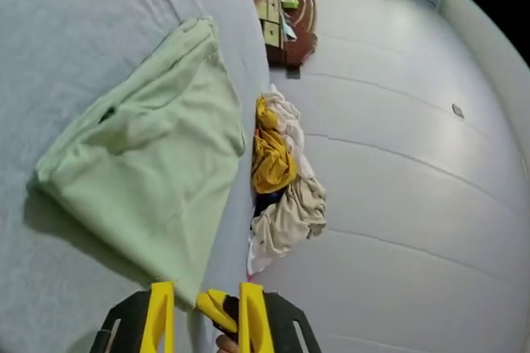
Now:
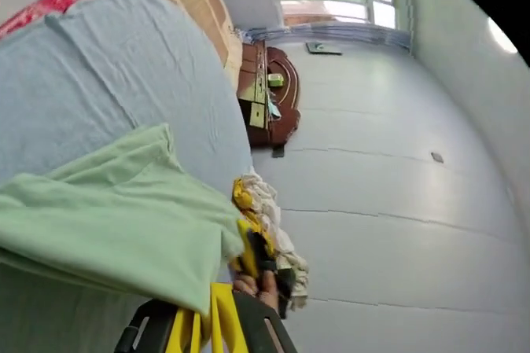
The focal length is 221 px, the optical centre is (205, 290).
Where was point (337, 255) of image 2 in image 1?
[352, 186]
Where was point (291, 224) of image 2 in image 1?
[311, 149]
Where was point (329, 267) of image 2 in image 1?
[344, 197]
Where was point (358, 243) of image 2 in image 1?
[373, 177]
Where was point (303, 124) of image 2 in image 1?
[320, 49]
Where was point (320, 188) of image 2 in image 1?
[337, 115]
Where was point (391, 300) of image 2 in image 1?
[401, 239]
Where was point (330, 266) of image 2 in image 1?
[345, 197]
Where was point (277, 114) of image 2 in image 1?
[293, 35]
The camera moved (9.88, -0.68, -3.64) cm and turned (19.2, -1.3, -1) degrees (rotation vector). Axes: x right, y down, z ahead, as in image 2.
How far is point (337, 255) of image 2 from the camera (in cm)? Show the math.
Match in image 1: (352, 186)
Lens distortion: too large to triangulate
Estimated depth ≈ 128.3 cm
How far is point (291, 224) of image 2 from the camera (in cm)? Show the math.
Match in image 1: (311, 149)
Lens distortion: too large to triangulate
Estimated depth ≈ 143.3 cm
